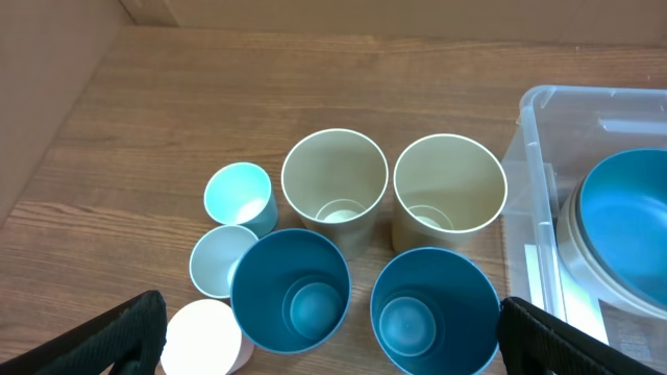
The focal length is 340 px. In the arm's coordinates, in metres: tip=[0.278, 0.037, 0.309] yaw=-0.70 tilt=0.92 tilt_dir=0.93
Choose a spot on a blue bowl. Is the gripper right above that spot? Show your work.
Blue bowl: pixel (621, 213)
Where the gripper would land: (352, 345)
Gap right in the image ≈ 0.313 m
Gap up in the image ≈ 0.139 m
Image right, in the arm's axes = (cos(yaw), sin(yaw)) = (cos(-0.70), sin(-0.70)) = (0.765, -0.644)
Image up, in the arm's axes = (-sin(yaw), cos(yaw)) = (0.644, 0.765)
Move = gap right * image right + gap up * image up = 0.313 * (0.765, -0.644) + 0.139 * (0.644, 0.765) = (0.329, -0.095) m
Target = tip + move = (0.278, 0.037) + (0.329, -0.095) = (0.607, -0.058) m
Distance to move = sqrt(0.329^2 + (-0.095)^2) = 0.342 m
Lined up (within 0.02 m)? 0.342 >= 0.02, so no
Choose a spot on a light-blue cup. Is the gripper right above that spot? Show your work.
Light-blue cup: pixel (434, 297)
Where the gripper would land: (352, 345)
Gap right in the image ≈ 0.085 m
Gap up in the image ≈ 0.044 m
Image right, in the arm's axes = (cos(yaw), sin(yaw)) = (cos(-0.70), sin(-0.70)) = (0.765, -0.644)
Image up, in the arm's axes = (-sin(yaw), cos(yaw)) = (0.644, 0.765)
Move = gap right * image right + gap up * image up = 0.085 * (0.765, -0.644) + 0.044 * (0.644, 0.765) = (0.093, -0.021) m
Target = tip + move = (0.278, 0.037) + (0.093, -0.021) = (0.371, 0.016) m
Distance to move = sqrt(0.093^2 + (-0.021)^2) = 0.095 m
Lined up (within 0.02 m)? 0.095 >= 0.02, so no
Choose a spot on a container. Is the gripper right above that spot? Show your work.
Container: pixel (582, 124)
Where the gripper would land: (352, 345)
Gap right in the image ≈ 0.260 m
Gap up in the image ≈ 0.223 m
Image right, in the arm's axes = (cos(yaw), sin(yaw)) = (cos(-0.70), sin(-0.70)) = (0.765, -0.644)
Image up, in the arm's axes = (-sin(yaw), cos(yaw)) = (0.644, 0.765)
Move = gap right * image right + gap up * image up = 0.260 * (0.765, -0.644) + 0.223 * (0.644, 0.765) = (0.343, 0.003) m
Target = tip + move = (0.278, 0.037) + (0.343, 0.003) = (0.621, 0.040) m
Distance to move = sqrt(0.343^2 + 0.003^2) = 0.343 m
Lined up (within 0.02 m)? 0.343 >= 0.02, so no
